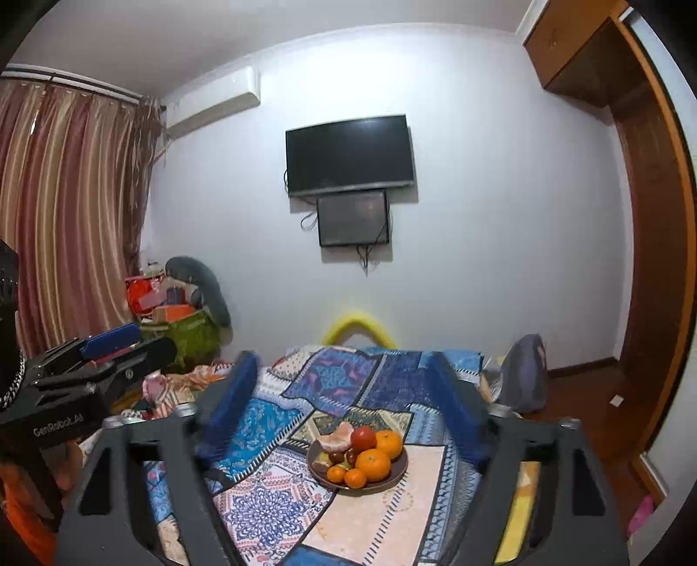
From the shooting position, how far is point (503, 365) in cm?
136.3

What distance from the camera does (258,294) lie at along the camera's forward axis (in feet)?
5.612

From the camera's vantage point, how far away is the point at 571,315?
1.293 metres

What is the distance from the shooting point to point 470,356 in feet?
2.406

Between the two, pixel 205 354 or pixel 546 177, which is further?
pixel 205 354

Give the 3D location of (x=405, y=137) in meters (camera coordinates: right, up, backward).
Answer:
(0.364, 0.839, -1.300)

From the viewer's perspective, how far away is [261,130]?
4.995 feet

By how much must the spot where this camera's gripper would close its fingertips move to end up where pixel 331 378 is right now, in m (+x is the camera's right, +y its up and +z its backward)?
(-0.027, -0.221, -0.619)

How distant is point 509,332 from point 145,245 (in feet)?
8.985

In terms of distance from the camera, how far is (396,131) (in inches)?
51.30

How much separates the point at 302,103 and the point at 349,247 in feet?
3.322

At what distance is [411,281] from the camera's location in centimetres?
149.7

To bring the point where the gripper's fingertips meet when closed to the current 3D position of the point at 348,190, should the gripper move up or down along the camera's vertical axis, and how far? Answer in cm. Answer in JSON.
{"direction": "up", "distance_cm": 58.3}

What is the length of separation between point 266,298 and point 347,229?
693 millimetres

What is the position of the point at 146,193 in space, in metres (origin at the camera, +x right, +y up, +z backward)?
(-1.626, 0.798, -1.725)

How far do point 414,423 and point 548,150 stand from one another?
175.2 centimetres

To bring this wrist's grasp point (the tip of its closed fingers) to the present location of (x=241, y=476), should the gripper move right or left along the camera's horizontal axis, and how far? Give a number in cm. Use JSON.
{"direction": "left", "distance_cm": 18.9}

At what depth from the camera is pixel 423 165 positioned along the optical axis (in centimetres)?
136.7

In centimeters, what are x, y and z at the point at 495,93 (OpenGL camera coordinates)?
(98.7, 123.7, -115.6)

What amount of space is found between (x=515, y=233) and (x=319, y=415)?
1.428 meters

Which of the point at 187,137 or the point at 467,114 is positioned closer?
the point at 467,114

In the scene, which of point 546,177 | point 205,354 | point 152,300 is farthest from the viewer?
point 205,354

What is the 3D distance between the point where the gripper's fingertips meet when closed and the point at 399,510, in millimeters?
388

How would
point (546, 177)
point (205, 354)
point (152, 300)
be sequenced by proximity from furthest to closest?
point (205, 354)
point (152, 300)
point (546, 177)

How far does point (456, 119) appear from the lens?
49.74 inches

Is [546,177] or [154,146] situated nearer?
[546,177]

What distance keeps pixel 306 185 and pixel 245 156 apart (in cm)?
54.9
